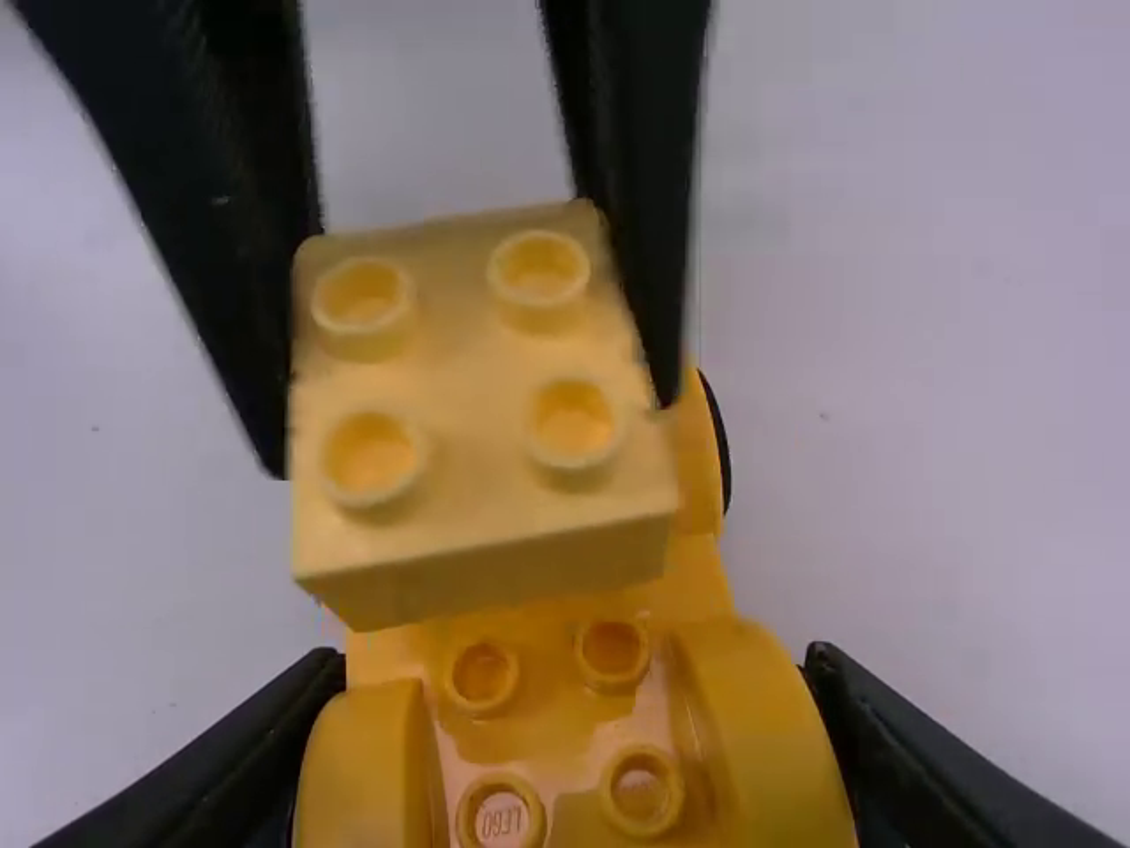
distance camera to the block at (481,449) (m) = 0.060
the block at (481,449) width (m) = 0.032
